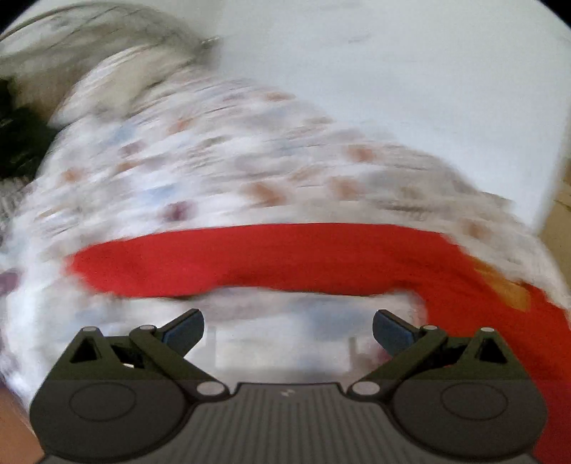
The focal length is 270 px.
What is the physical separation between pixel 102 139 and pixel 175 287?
0.492 metres

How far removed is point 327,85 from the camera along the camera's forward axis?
1.265 metres

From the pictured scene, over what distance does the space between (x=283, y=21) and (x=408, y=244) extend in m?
1.589

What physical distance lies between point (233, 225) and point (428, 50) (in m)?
1.454

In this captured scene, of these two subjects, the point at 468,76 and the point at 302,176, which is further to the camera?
the point at 468,76

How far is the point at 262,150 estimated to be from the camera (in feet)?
1.436

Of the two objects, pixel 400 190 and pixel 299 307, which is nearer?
pixel 299 307

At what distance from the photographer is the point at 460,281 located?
0.304 meters

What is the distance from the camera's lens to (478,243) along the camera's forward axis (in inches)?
16.92

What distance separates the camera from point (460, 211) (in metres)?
0.487

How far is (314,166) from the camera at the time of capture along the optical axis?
0.457 m

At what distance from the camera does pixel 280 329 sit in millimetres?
202

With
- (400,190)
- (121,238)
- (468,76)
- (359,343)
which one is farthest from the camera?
(468,76)

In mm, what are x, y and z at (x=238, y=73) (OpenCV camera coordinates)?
(-320, -1110, 1401)

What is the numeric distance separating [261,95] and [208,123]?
0.232 metres

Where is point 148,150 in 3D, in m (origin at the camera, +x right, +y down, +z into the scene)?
(-0.284, -0.198, 0.456)

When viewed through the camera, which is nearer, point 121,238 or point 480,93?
point 121,238

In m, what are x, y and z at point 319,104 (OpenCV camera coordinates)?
(0.174, -0.810, 1.329)

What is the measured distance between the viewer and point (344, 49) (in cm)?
113.3

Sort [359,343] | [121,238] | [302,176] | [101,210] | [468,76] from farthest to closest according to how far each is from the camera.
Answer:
[468,76]
[302,176]
[101,210]
[121,238]
[359,343]

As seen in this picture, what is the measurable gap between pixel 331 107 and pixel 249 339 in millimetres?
1435

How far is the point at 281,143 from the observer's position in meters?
0.488

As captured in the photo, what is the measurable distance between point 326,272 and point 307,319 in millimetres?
65
